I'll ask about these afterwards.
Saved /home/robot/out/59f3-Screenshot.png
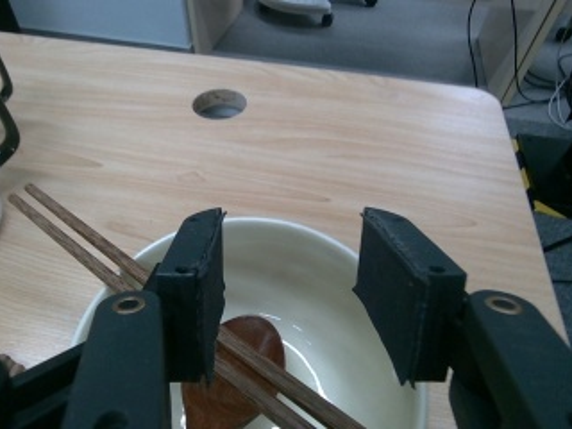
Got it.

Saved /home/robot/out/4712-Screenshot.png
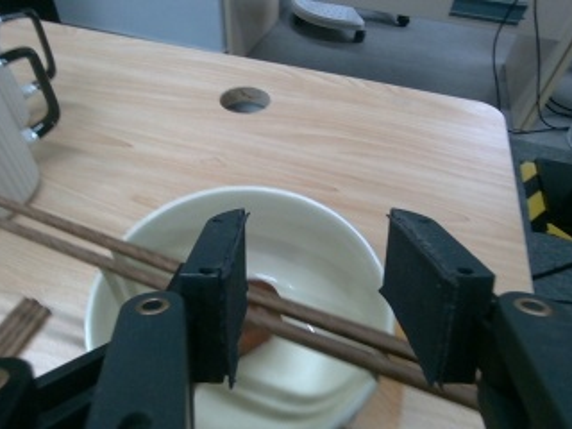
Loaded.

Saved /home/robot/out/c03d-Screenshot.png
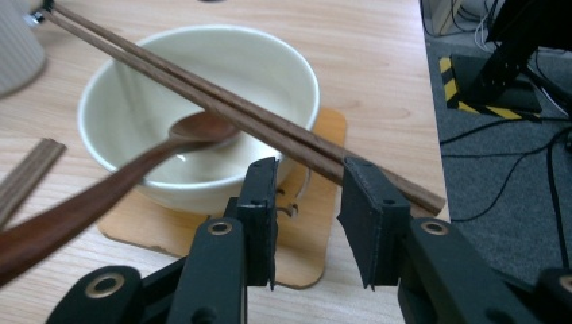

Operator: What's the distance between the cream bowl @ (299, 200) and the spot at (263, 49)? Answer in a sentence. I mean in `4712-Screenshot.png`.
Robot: The 3D distance between the cream bowl @ (299, 200) and the spot at (263, 49) comes to 174.0 cm.
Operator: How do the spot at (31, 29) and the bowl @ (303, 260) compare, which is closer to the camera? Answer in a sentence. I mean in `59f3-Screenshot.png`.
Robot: Checking the spot at (31, 29) against the bowl @ (303, 260), the one with less depth is the bowl @ (303, 260).
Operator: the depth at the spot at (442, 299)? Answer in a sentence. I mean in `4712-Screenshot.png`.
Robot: From the lens, the spot at (442, 299) is about 7.3 cm away.
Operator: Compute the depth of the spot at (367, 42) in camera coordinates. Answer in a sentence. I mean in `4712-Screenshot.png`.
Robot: The estimated depth of the spot at (367, 42) from the camera is 184.9 cm.
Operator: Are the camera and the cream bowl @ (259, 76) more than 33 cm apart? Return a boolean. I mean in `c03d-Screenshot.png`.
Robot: False
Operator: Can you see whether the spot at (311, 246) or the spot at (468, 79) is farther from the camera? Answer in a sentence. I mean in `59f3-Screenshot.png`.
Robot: Between the spot at (311, 246) and the spot at (468, 79), the greater distance from the camera belongs to the spot at (468, 79).
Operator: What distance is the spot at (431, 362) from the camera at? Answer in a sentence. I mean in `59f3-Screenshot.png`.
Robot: Looking through the camera, the spot at (431, 362) is about 7.7 cm away.
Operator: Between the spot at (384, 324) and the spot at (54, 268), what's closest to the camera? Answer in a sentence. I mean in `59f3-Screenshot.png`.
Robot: The spot at (384, 324) and the spot at (54, 268) differ in depth, and the closer of them is the spot at (384, 324).
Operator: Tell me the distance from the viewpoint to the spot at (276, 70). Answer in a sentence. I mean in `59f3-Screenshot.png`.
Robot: In camera coordinates, the spot at (276, 70) has a depth of 39.3 cm.
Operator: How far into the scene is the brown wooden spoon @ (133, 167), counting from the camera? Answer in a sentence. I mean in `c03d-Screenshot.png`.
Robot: The distance from the camera to the brown wooden spoon @ (133, 167) is 11.4 cm.
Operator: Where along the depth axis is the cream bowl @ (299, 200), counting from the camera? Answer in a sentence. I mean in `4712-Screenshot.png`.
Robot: The estimated depth of the cream bowl @ (299, 200) from the camera is 19.3 cm.
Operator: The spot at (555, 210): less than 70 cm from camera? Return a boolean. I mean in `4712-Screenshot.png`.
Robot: False
